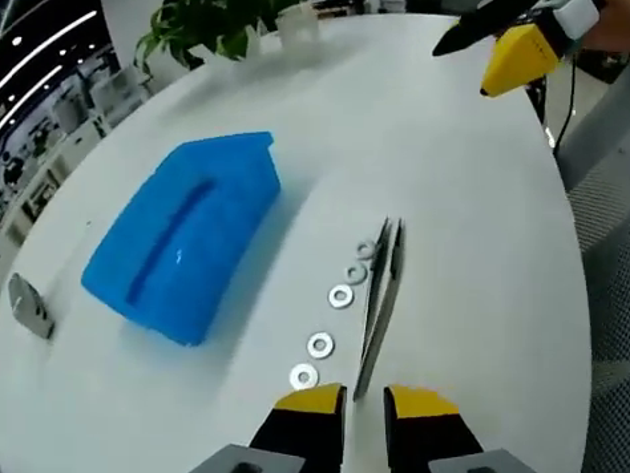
> Okay, the point at column 310, row 67 versus the point at column 202, row 439: which one's closer to the camera?
The point at column 202, row 439, it seems.
> For this image, determine the depth of the point at column 423, row 312.
Its depth is about 14.8 centimeters.
> dist the point at column 383, row 77 to the point at column 310, row 67?
Straight line: 19.1 centimeters.
